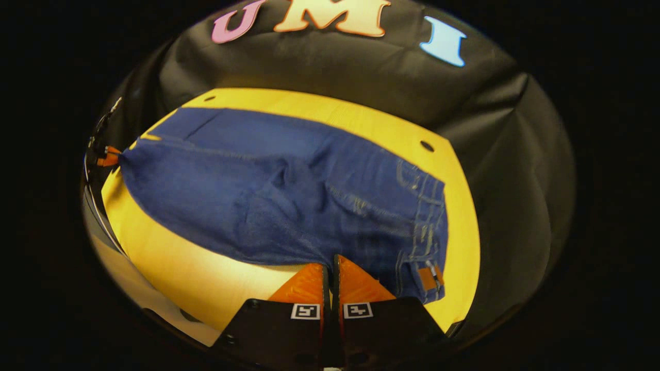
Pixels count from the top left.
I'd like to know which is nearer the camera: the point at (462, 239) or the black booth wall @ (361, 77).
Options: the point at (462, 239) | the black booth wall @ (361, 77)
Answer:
the point at (462, 239)
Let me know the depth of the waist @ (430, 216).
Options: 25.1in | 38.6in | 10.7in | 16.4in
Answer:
10.7in
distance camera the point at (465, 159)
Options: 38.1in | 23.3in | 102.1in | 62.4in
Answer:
23.3in
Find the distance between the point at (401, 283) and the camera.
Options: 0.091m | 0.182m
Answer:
0.182m
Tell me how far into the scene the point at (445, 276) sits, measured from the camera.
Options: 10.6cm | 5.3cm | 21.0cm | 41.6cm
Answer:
21.0cm
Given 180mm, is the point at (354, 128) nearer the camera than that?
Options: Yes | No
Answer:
No
